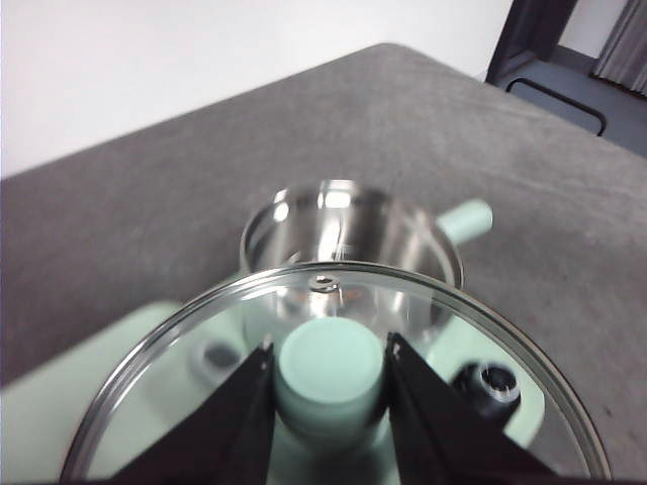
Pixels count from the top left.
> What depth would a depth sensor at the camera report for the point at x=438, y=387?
9.1 centimetres.
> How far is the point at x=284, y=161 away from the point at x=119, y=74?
22.3 centimetres.
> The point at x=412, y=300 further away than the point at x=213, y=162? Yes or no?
No.
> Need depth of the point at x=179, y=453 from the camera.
7.3 centimetres.
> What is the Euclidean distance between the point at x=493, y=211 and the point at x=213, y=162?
37.1 centimetres.
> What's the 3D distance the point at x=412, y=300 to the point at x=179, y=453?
11.5 centimetres.
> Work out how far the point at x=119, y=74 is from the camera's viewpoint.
56.1 centimetres.
